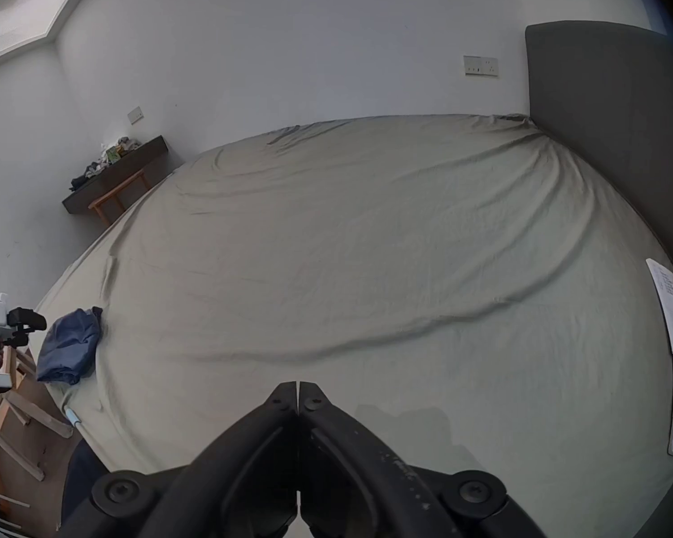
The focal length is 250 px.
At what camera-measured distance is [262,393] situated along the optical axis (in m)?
0.260

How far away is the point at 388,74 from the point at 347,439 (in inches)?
54.06

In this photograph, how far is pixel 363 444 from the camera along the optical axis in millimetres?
63

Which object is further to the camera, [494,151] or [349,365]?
[494,151]

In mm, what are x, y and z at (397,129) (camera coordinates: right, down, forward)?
(253, -545, 897)

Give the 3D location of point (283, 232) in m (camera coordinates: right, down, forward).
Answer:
(-0.104, -0.072, 0.491)

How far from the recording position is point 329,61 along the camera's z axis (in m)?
0.980

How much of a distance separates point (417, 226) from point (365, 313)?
19.8cm

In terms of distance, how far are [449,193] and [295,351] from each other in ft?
1.424

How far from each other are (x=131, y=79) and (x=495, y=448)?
235.2 centimetres

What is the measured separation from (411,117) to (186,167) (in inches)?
49.07

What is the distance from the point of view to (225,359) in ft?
0.979

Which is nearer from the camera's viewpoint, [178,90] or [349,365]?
[349,365]

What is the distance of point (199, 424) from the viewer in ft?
0.768

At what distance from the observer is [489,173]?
1.756 feet

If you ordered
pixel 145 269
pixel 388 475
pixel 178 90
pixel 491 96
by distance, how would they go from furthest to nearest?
pixel 178 90
pixel 491 96
pixel 145 269
pixel 388 475

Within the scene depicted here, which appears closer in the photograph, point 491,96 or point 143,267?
point 143,267

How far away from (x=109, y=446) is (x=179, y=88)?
1.811 meters

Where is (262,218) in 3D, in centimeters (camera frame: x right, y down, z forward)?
(-16.5, -11.6, 55.1)

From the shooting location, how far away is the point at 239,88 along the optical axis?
1.129 metres

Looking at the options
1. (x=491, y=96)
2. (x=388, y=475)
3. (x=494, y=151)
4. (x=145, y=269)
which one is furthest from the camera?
(x=491, y=96)

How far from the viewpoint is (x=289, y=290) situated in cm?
37.2

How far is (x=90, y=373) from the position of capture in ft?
0.963
